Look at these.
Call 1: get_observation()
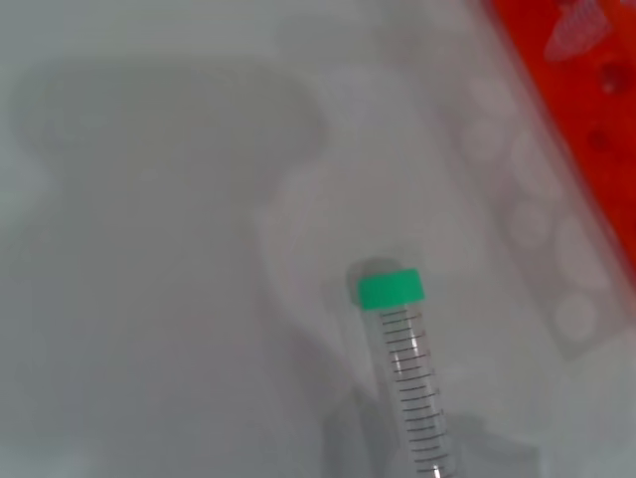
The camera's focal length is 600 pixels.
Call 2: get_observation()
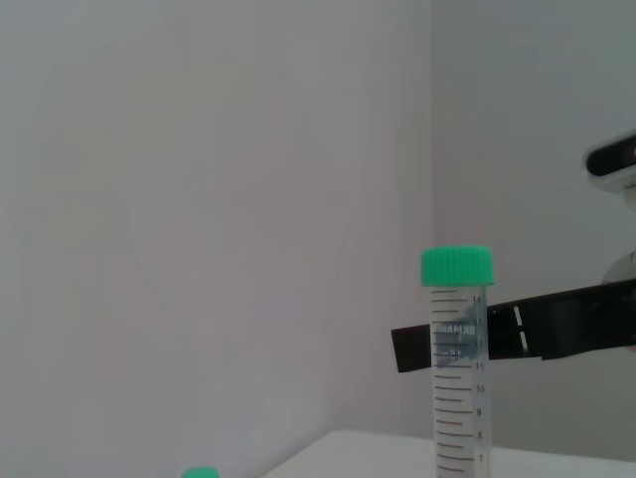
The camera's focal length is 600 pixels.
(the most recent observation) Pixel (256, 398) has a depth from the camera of 22.8 inches.
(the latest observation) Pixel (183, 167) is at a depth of 19.8 inches.
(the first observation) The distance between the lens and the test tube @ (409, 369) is 8.1 inches.
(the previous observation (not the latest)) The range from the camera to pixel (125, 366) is 7.2 inches.
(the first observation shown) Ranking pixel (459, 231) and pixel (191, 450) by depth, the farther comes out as pixel (459, 231).
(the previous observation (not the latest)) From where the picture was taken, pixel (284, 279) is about 8.0 inches away.
